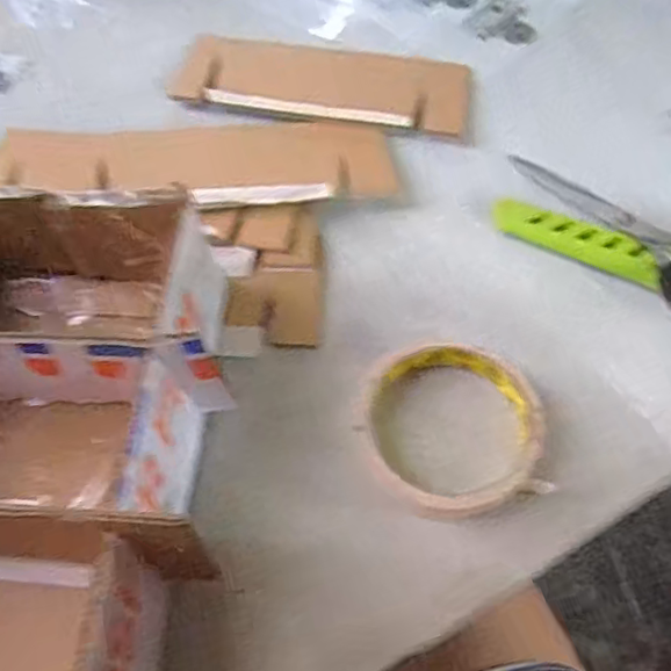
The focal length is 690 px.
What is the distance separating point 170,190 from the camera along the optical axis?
332 mm

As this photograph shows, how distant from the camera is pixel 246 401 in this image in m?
0.364

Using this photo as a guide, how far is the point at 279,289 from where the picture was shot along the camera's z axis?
399 mm

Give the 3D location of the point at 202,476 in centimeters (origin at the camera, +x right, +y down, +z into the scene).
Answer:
(-6.6, 7.1, 34.7)

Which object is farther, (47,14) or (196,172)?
(47,14)

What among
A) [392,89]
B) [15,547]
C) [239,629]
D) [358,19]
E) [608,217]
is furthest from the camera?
[358,19]

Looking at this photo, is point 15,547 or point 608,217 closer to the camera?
point 15,547

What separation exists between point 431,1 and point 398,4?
25mm

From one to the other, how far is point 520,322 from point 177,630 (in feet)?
0.787

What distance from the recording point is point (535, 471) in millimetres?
343

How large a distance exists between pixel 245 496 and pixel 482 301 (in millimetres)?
175

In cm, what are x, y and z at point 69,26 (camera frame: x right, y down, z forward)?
(-20.3, -23.6, 52.9)

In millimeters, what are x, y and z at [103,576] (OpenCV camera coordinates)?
(-85, 89, 256)

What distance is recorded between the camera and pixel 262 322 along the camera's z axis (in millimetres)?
391

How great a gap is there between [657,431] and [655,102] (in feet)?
0.796

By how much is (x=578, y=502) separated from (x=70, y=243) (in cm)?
29.2

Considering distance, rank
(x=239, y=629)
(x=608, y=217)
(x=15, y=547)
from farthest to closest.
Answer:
(x=608, y=217) > (x=15, y=547) > (x=239, y=629)

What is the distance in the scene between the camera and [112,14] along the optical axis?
538 mm

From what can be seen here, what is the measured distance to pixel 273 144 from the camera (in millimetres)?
446

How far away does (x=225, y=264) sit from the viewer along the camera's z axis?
0.400 meters

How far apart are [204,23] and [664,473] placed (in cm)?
45.0

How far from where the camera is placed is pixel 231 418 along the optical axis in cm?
36.0

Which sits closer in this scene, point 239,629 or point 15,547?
point 239,629
